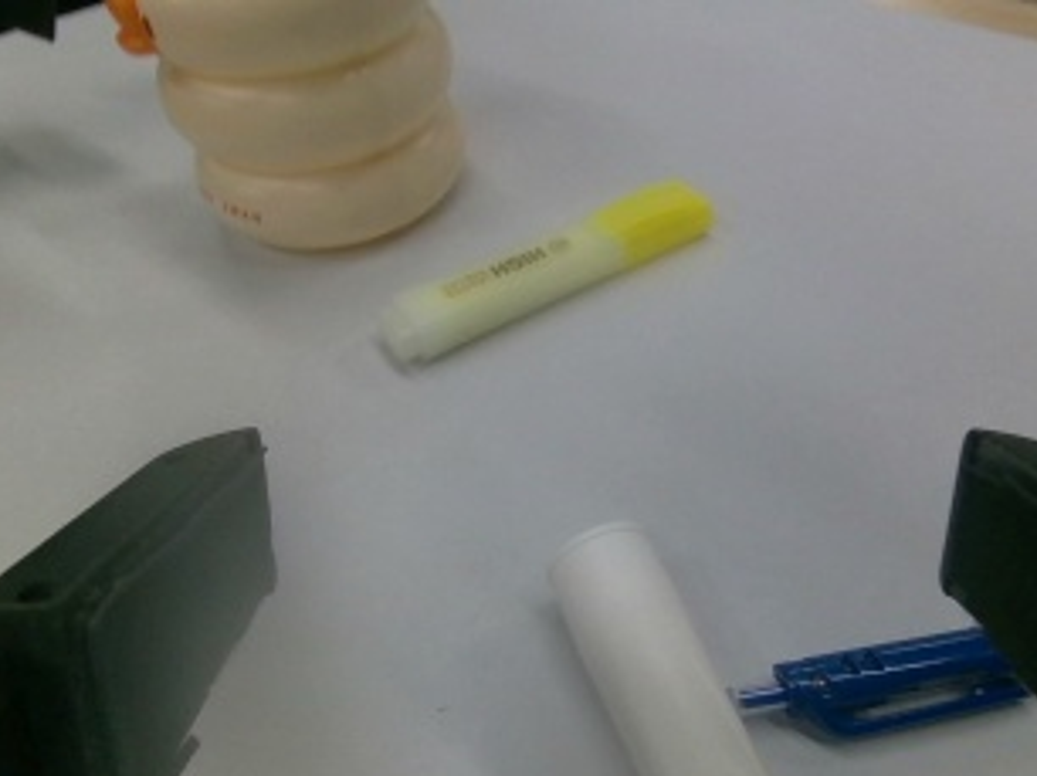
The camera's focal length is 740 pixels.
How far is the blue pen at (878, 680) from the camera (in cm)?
14.1
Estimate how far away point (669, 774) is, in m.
0.136
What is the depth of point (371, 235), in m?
0.266
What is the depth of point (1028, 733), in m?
0.145
